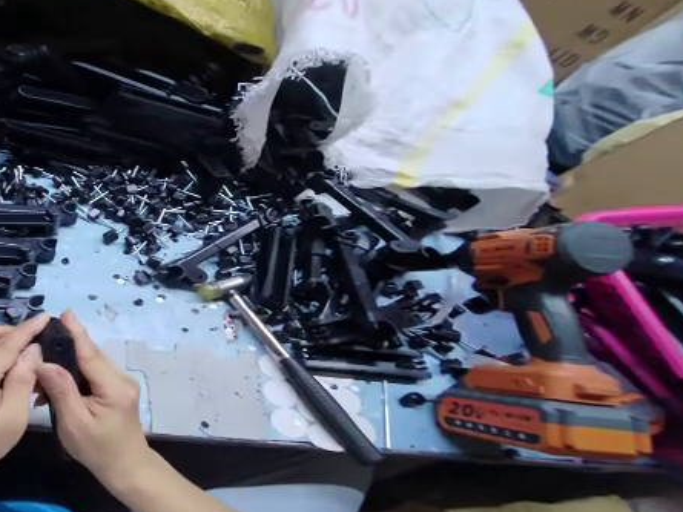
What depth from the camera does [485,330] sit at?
72.1cm

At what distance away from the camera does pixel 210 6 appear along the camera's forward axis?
0.586 metres

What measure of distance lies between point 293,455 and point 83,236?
376mm

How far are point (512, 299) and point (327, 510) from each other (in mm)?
324

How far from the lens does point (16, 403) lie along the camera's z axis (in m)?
0.237

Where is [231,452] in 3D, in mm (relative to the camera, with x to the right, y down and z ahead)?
(-95, 263, 511)

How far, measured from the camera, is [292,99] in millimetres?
786

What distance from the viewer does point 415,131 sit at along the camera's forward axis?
30.23 inches

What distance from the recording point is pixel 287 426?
49.3 cm

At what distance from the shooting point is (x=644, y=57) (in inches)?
42.66

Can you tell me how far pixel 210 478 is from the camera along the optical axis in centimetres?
51.1

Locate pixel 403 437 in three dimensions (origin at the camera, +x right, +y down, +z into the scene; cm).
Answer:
(5.1, 22.7, 55.8)

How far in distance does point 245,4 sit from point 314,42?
7.27 inches

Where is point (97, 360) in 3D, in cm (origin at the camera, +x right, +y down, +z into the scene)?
(-13.6, 8.9, 28.5)

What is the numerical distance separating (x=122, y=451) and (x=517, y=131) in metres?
0.734

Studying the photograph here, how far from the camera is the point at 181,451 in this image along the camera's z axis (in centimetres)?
48.3

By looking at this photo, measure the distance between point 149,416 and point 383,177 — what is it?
50.4 cm
